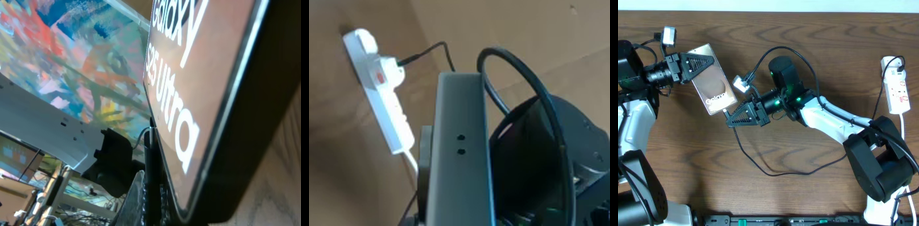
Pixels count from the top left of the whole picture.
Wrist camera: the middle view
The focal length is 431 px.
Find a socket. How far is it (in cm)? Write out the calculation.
Location: (380, 91)
Edges: (362, 31), (411, 145)
Size in pixels = √((411 - 362)² + (145 - 31)²) = 124 px
Real size ≈ 20.2 cm
Depth = focal length × real size / size in pixels = 431 × 20.2 / 124 = 70.2 cm
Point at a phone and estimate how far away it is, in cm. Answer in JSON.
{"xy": [461, 180], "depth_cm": 8.7}
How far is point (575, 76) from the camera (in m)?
1.016
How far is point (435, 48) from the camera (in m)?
1.109
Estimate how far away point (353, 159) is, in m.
0.578
